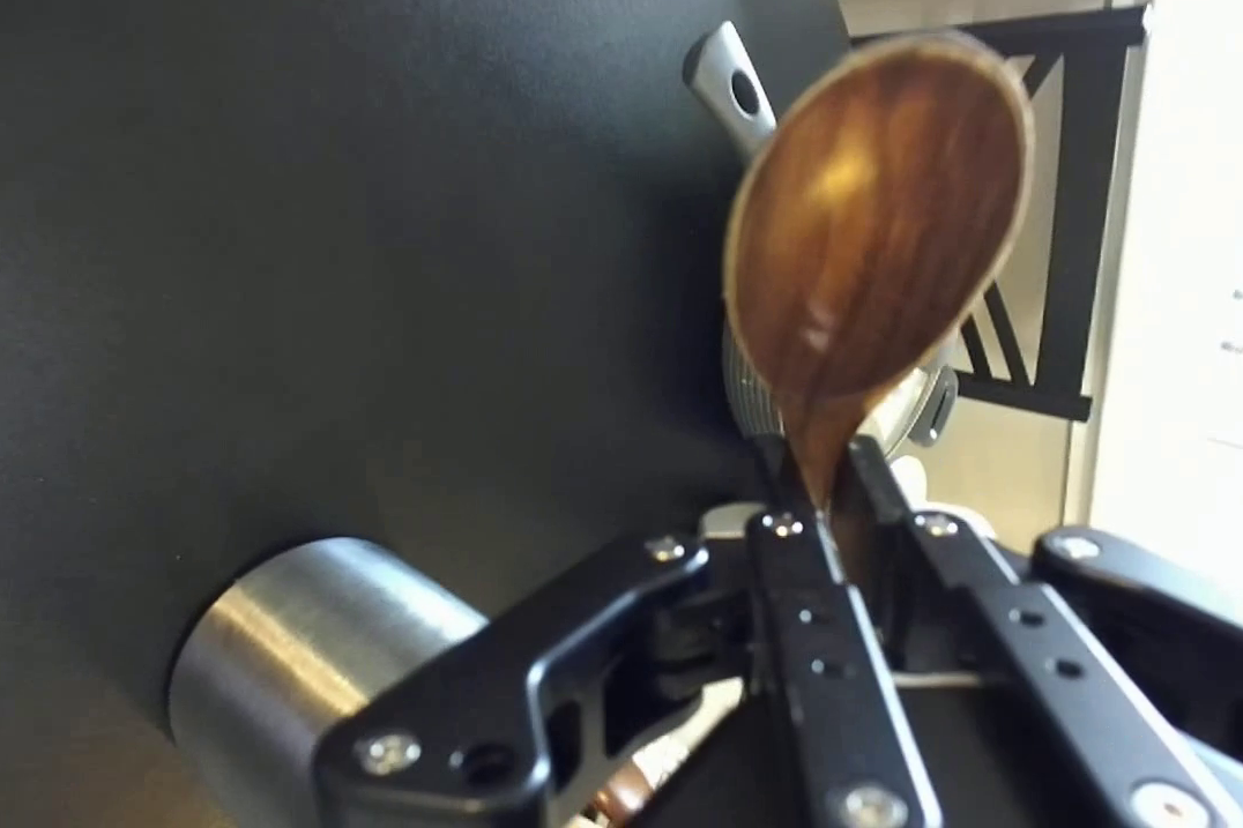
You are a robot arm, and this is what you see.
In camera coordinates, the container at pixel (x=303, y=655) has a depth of 13.7 inches.
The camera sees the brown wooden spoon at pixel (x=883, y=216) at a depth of 5.8 inches.
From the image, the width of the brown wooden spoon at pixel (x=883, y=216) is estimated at 2.6 inches.
